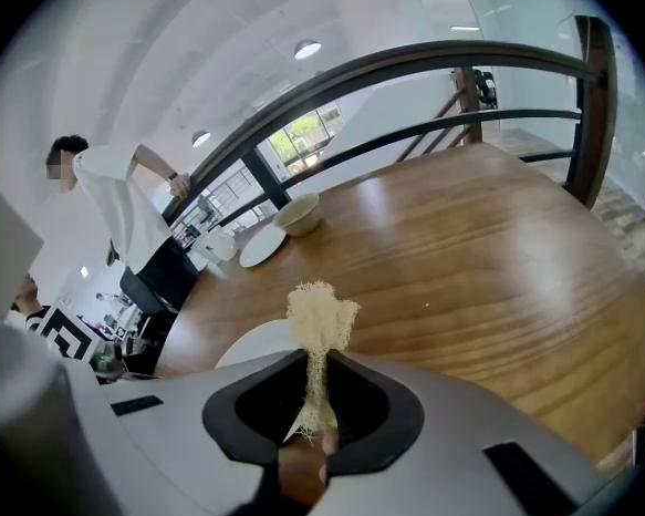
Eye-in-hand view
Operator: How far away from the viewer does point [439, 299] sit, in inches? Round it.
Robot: 6 in
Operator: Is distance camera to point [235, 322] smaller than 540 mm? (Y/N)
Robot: Y
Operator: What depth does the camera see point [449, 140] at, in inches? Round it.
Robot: 51 in
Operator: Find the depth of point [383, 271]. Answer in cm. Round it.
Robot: 20 cm
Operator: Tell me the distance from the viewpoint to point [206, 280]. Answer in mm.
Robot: 468 mm
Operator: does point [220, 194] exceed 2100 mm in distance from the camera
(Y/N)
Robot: Y
